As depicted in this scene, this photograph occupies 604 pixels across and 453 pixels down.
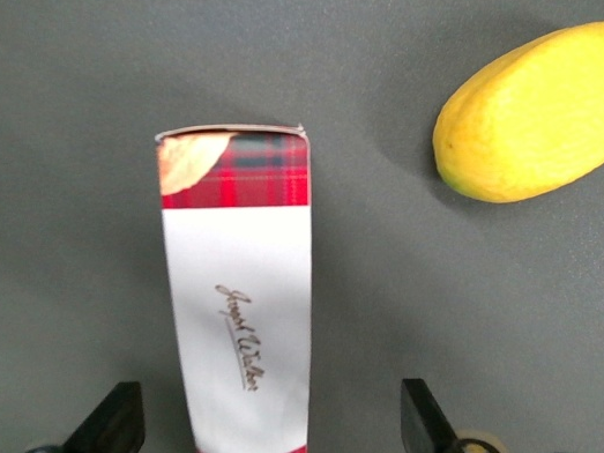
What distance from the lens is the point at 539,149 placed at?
158 mm

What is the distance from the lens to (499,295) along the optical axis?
0.697 ft

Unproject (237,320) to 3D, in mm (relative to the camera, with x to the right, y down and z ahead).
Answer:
(-18, 27, 127)

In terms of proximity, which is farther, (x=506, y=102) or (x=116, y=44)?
(x=116, y=44)

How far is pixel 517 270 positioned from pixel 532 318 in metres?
0.026

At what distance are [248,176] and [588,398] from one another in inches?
8.47

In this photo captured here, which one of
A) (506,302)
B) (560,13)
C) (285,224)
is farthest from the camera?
(506,302)

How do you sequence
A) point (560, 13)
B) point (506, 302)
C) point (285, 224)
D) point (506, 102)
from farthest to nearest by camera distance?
point (506, 302) > point (560, 13) > point (506, 102) > point (285, 224)

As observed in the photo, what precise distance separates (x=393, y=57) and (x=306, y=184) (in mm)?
97

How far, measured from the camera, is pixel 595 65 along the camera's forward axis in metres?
0.151

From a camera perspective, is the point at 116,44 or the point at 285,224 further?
the point at 116,44

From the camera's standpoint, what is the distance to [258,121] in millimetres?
196

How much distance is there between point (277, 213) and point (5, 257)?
0.162 m

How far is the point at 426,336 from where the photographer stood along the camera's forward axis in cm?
21.7

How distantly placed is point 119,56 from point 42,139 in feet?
0.168

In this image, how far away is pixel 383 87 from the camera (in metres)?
0.193

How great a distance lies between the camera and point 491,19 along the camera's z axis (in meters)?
0.187

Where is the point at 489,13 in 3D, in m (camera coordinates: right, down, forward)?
(0.077, -0.088, 0.187)

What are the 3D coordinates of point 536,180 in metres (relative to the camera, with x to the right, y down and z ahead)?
(0.085, -0.017, 0.163)

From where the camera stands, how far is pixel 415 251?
0.208m

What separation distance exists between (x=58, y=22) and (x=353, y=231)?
15.4 centimetres

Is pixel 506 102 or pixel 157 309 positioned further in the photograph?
pixel 157 309

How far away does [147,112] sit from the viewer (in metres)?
0.196
